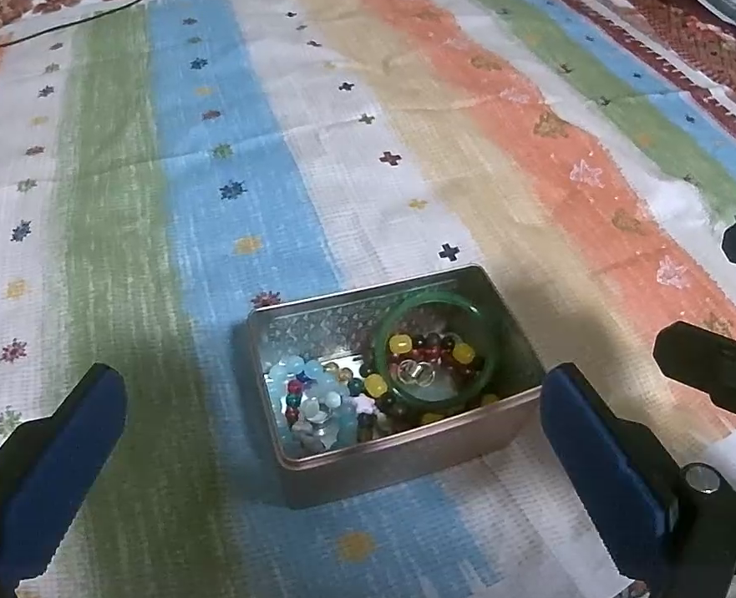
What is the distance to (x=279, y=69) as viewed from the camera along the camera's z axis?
527 mm

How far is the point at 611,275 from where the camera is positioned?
15.37 inches

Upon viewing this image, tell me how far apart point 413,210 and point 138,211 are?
0.742ft

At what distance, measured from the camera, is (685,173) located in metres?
0.492

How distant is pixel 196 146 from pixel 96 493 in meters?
0.320

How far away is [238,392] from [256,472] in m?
0.054

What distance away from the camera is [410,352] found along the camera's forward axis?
32.5 cm

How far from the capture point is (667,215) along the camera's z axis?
44.4 centimetres

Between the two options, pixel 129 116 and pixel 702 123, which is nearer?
pixel 129 116

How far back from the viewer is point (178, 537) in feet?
0.792

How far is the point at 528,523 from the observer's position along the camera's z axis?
0.257m

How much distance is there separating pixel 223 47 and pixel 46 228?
1.079 feet

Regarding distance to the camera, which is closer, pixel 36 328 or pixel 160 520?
pixel 160 520

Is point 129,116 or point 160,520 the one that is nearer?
point 160,520

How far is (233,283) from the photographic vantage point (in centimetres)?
35.7

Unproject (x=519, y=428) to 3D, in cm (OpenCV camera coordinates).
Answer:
(8.6, 7.5, 27.8)

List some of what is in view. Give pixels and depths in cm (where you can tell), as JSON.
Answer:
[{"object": "green bangle", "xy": [393, 326]}, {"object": "striped cloth", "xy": [120, 143], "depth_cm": 43.5}, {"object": "silver metal tin", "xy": [406, 449], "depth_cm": 24.1}]

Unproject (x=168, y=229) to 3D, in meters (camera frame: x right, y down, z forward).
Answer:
(-0.156, -0.052, 0.379)
